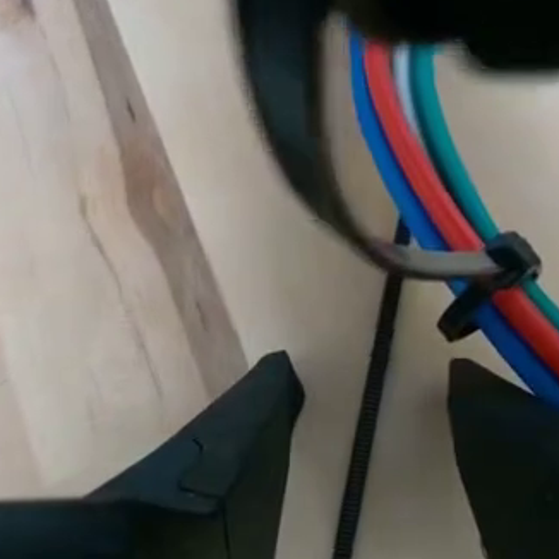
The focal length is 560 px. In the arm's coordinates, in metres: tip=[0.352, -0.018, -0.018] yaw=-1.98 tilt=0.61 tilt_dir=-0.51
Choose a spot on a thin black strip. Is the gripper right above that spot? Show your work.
Thin black strip: pixel (366, 436)
Spot straight below the gripper: (373, 383)
Error right in the image ≈ -0.002 m
Error up in the image ≈ -0.011 m
Image right, in the arm's axes = (cos(yaw), sin(yaw)) = (cos(-1.98), sin(-1.98)) = (-0.398, -0.917)
Image up, in the arm's axes = (-sin(yaw), cos(yaw)) = (0.917, -0.398)
Move = error right × image right + error up × image up = -0.002 × (-0.398, -0.917) + (-0.011) × (0.917, -0.398) = (-0.009, 0.006) m
Target = tip + move = (0.352, -0.018) + (-0.009, 0.006) = (0.343, -0.012) m
Distance to move = √((-0.009)² + 0.006²) = 0.011 m
Lined up (within 0.02 m)? 0.011 < 0.02, so yes
